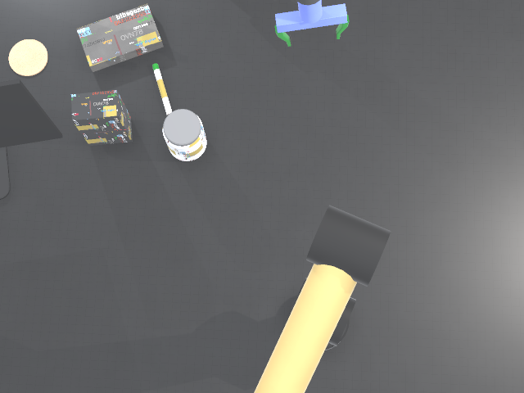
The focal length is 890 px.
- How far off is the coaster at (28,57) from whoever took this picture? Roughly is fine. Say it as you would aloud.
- two hundred seven centimetres
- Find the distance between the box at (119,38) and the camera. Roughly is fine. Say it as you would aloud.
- two hundred four centimetres
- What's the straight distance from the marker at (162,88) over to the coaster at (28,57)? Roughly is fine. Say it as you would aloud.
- thirty-two centimetres
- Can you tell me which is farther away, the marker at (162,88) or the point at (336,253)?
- the marker at (162,88)
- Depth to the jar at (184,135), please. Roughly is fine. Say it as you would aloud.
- one hundred eighty-nine centimetres
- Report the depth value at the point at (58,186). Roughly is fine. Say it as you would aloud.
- one hundred ninety-nine centimetres
